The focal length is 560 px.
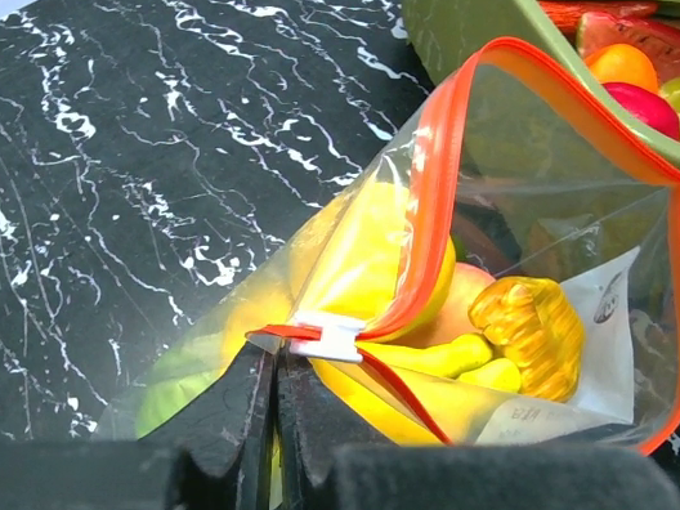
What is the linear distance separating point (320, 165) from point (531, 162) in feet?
0.839

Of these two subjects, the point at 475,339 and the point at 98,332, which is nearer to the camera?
the point at 475,339

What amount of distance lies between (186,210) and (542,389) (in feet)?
0.967

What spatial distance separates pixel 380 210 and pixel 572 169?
0.105 meters

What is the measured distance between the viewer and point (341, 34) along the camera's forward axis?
537 mm

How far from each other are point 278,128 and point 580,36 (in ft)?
0.778

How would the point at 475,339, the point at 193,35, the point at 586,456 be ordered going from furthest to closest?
the point at 193,35, the point at 475,339, the point at 586,456

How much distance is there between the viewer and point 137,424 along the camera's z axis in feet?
1.067

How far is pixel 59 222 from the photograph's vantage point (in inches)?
16.27

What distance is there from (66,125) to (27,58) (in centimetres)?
10.2

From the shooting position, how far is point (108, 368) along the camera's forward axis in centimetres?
35.7

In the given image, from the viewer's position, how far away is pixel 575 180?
220mm

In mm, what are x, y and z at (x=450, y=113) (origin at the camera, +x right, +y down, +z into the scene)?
(29, -38, 157)

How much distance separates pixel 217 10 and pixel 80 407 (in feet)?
1.313

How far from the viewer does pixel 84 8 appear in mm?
542

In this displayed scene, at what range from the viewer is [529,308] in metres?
0.232

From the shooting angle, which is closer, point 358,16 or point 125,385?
point 125,385

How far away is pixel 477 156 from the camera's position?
21.7 cm

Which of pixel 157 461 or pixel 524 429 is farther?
pixel 524 429

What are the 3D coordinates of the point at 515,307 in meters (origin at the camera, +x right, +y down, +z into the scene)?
(0.070, 0.021, 0.231)

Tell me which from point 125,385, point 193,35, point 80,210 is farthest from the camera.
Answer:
point 193,35

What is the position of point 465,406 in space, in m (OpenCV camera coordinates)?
(0.041, 0.051, 0.189)

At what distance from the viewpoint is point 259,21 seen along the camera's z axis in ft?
1.776
